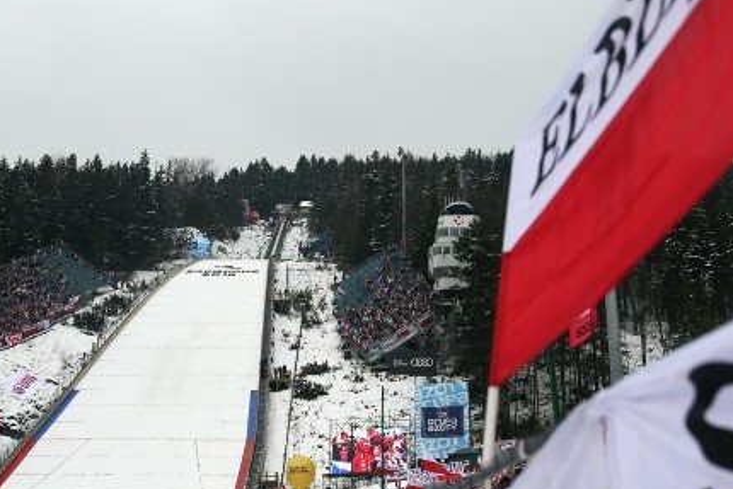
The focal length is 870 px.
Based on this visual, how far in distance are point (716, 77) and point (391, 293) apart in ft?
229

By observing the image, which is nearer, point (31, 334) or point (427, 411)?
point (427, 411)

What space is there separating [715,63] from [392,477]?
4145 centimetres

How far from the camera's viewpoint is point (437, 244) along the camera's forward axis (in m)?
72.9

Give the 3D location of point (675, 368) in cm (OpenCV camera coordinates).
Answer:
(78, 32, 218)

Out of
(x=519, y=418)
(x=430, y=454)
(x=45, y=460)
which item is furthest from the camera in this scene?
(x=519, y=418)

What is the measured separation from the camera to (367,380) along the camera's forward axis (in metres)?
59.7

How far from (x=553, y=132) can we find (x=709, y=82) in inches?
47.4

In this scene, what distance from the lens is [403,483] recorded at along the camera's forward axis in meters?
39.0

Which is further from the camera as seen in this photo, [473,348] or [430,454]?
[473,348]

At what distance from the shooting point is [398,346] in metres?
63.0

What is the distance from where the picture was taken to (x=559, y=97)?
143 inches

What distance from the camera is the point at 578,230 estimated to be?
10.6 feet

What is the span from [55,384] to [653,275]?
46.5m

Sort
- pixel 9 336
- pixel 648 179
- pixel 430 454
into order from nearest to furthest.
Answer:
pixel 648 179, pixel 430 454, pixel 9 336

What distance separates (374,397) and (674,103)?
54098 millimetres

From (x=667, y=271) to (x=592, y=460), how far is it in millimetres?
61818

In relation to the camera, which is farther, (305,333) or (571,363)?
(305,333)

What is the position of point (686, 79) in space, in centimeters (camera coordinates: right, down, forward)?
(97, -50, 262)

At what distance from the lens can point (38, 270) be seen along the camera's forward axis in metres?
80.2

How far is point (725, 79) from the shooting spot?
242 cm

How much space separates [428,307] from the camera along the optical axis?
2730 inches

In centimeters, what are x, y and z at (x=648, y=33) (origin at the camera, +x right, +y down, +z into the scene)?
(94, -70, 290)
